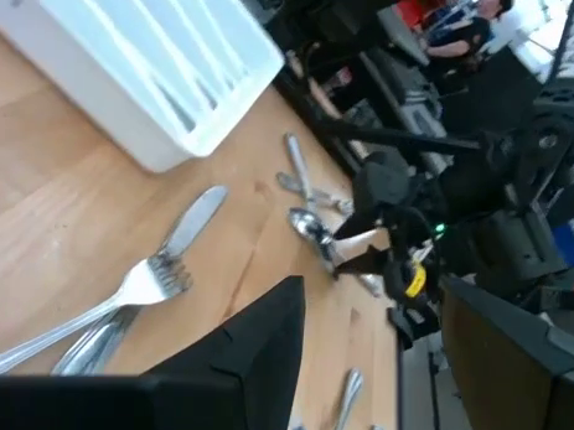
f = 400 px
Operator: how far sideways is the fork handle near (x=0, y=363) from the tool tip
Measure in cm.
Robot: left by 15.8 centimeters
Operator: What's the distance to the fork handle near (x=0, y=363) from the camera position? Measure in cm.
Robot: 17.5 centimeters
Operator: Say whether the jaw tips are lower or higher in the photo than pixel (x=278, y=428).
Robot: higher
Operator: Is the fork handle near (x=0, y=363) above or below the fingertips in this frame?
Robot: below
